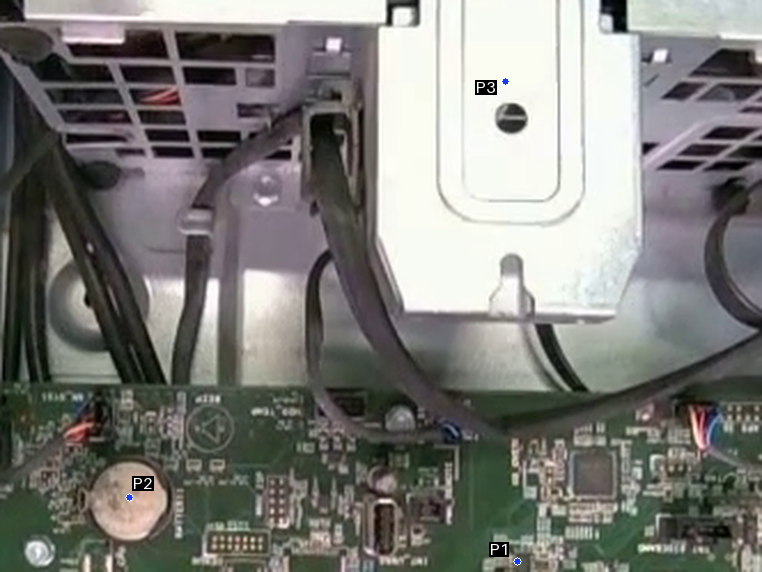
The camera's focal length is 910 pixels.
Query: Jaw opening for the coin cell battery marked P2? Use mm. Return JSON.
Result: {"answer_mm": 21}
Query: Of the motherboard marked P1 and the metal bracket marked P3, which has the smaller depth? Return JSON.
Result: {"answer": "metal bracket"}
